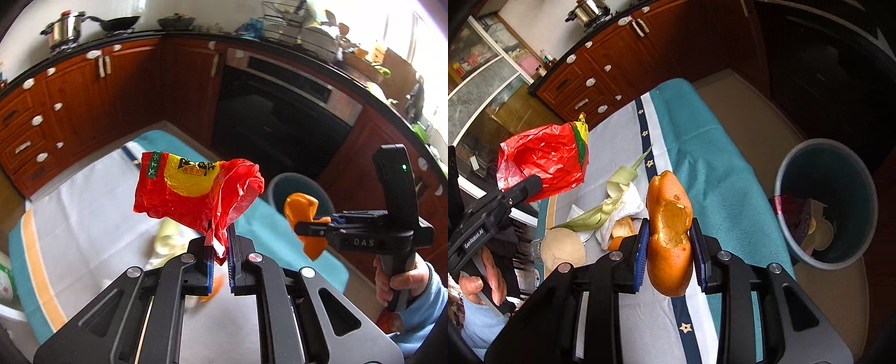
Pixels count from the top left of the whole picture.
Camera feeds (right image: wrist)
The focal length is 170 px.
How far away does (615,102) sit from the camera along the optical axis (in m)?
1.097

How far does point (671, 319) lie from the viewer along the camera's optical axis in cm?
17.2

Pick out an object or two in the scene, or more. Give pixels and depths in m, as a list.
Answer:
- orange peel (669, 232): 0.101 m
- table (627, 134): 0.390 m

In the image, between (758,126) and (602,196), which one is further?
(758,126)

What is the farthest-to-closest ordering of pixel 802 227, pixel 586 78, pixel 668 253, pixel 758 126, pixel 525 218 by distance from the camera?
pixel 586 78 → pixel 758 126 → pixel 525 218 → pixel 802 227 → pixel 668 253

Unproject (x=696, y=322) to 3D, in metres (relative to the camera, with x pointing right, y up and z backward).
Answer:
(0.032, -0.174, -0.158)

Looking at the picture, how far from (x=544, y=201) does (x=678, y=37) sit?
1.098m

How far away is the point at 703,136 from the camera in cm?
28.5

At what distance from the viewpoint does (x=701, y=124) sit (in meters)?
0.299

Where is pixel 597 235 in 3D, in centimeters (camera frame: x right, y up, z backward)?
(-12.7, -9.5, -27.3)

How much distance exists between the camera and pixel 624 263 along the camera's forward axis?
0.077m

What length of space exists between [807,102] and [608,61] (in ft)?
3.539

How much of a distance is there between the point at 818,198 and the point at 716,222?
0.351m

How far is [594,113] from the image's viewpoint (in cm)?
112.7

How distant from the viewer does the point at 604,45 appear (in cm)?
73.7

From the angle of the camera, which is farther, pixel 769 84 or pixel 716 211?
pixel 769 84

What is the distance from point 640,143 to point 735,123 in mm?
694

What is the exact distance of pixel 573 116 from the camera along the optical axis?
1087mm
